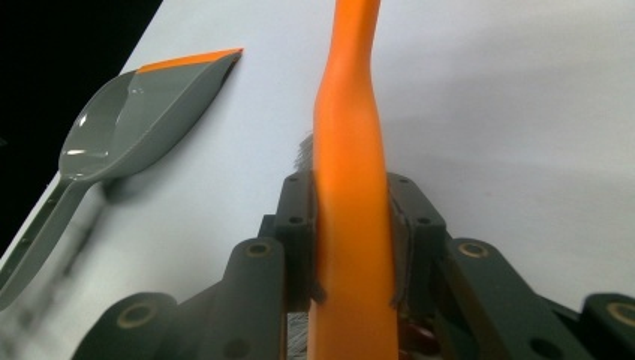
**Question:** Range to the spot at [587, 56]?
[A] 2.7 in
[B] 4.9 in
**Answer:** B

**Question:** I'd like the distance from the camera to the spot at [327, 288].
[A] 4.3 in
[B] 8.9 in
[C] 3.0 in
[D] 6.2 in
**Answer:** C

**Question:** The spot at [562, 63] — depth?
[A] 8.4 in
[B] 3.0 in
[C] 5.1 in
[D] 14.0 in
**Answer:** C

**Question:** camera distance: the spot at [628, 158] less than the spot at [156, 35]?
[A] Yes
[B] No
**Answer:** A

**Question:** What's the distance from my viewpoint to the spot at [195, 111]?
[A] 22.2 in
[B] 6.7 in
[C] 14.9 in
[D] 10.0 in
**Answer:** D

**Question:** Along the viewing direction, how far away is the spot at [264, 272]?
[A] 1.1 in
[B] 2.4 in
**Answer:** B

